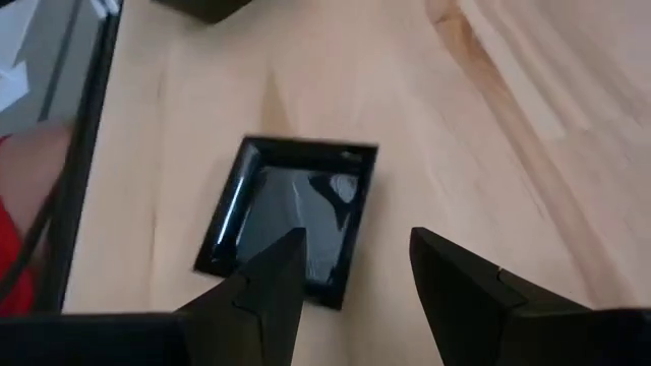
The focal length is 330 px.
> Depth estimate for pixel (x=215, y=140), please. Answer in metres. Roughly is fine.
Around 0.18 m.
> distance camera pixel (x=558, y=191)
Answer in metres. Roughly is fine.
Around 0.12 m.
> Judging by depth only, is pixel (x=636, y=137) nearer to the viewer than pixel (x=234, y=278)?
No.
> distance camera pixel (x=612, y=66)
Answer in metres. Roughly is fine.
Around 0.13 m.
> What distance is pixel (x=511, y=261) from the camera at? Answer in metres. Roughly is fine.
Around 0.11 m.
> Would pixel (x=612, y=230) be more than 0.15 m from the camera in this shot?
No.
